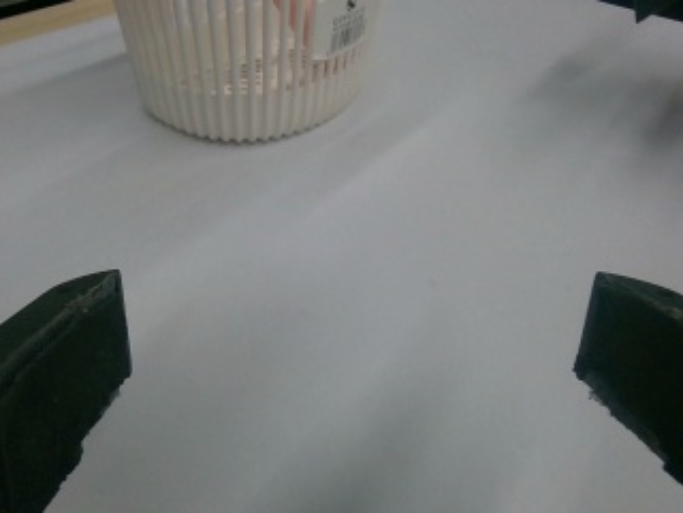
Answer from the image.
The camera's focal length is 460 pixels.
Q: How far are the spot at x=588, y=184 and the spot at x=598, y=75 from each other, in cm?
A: Around 15cm.
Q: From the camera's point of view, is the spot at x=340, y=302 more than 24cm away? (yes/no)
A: no
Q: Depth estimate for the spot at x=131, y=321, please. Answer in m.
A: It's about 0.18m away.
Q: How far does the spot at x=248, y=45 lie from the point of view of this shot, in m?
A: The spot at x=248, y=45 sits about 0.21m away.
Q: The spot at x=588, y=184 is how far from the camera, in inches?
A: Close to 11in.
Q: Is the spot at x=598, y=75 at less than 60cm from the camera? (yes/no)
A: yes
